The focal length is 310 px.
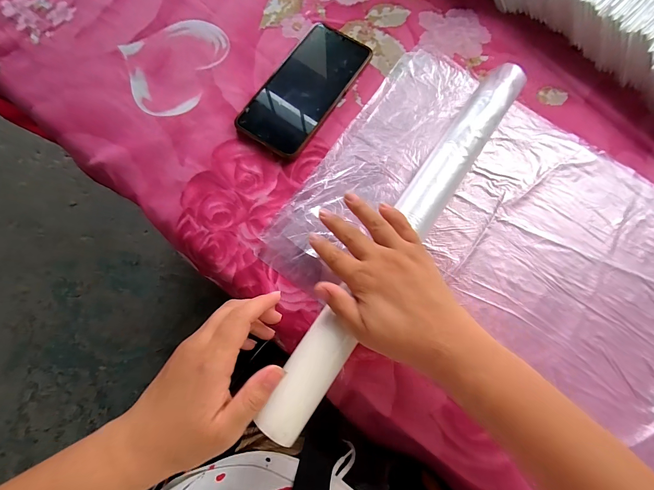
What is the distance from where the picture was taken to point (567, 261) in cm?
30.7

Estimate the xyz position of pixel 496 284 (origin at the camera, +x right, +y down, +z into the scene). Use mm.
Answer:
(162, 38, 298)

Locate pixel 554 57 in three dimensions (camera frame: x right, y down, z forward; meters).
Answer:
(0.265, -0.219, 0.363)

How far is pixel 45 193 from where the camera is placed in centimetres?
87.9

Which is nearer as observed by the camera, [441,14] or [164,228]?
[164,228]

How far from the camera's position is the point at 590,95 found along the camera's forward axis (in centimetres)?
35.0

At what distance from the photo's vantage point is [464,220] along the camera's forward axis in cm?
31.3

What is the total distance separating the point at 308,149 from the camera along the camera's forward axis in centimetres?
32.2

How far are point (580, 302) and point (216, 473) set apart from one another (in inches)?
15.15

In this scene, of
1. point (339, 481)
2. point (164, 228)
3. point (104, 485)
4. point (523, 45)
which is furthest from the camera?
point (523, 45)

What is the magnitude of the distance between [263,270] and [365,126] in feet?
0.61

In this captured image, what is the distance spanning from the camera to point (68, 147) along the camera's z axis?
0.33m

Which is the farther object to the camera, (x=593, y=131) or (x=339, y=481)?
(x=593, y=131)

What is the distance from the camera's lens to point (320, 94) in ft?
1.08

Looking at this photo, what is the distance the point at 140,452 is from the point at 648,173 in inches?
20.47

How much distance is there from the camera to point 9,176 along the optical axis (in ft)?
2.87

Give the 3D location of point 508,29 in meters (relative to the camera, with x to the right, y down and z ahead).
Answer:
(0.217, -0.258, 0.372)

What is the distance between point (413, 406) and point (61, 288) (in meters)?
0.98

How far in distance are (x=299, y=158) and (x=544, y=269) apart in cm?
26.7

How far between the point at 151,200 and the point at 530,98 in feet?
1.39

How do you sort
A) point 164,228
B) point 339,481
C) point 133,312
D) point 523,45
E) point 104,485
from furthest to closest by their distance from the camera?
point 133,312 > point 523,45 > point 164,228 > point 339,481 > point 104,485

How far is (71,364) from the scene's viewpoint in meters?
0.80

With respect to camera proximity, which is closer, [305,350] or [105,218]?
[305,350]
